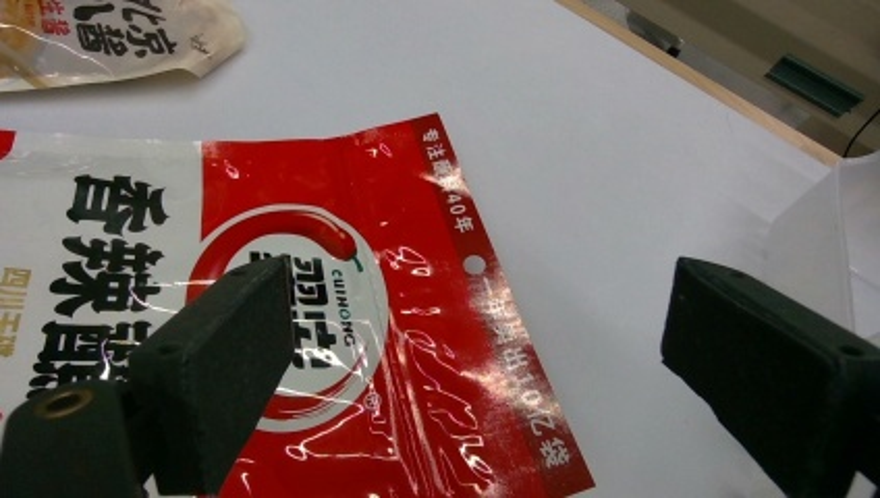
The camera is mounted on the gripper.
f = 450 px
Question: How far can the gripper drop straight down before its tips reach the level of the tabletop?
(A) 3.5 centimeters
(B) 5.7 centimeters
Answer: (B) 5.7 centimeters

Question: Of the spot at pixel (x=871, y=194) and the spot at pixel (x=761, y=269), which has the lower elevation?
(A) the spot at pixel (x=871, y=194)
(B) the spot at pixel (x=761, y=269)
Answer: (B) the spot at pixel (x=761, y=269)

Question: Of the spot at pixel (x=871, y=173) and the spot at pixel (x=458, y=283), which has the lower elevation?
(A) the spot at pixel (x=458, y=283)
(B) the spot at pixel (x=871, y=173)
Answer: (A) the spot at pixel (x=458, y=283)

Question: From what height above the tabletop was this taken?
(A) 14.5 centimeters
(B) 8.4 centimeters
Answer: (A) 14.5 centimeters

